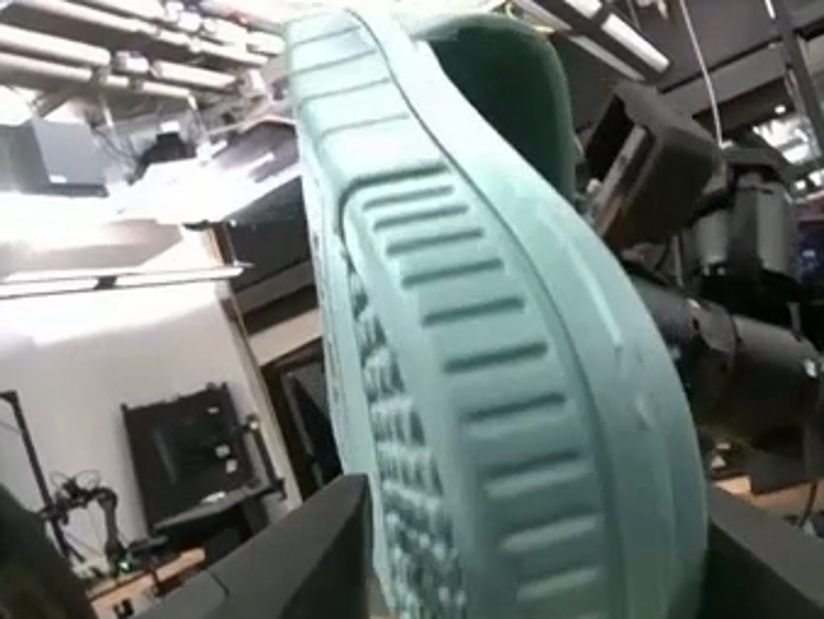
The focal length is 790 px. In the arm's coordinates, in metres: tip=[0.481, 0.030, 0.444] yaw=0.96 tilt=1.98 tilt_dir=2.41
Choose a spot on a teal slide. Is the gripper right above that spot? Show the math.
Teal slide: pixel (518, 437)
Where the gripper would land: (516, 508)
Error right in the image ≈ 0.000 m
Error up in the image ≈ -0.034 m (as if seen from straight overhead; perspective puts the point's pixel above the landing spot)
Image right, in the arm's axes = (cos(yaw), sin(yaw)) = (cos(0.96), sin(0.96)) = (0.574, 0.819)
Image up, in the arm's axes = (-sin(yaw), cos(yaw)) = (-0.819, 0.574)
Move = error right * image right + error up * image up = 0.000 * (0.574, 0.819) + (-0.034) * (-0.819, 0.574) = (0.028, -0.020) m
Target = tip + move = (0.481, 0.030) + (0.028, -0.020) = (0.509, 0.010) m
Distance to move = sqrt(0.028^2 + (-0.020)^2) = 0.034 m
Lined up (within 0.02 m)? 0.034 >= 0.02, so no
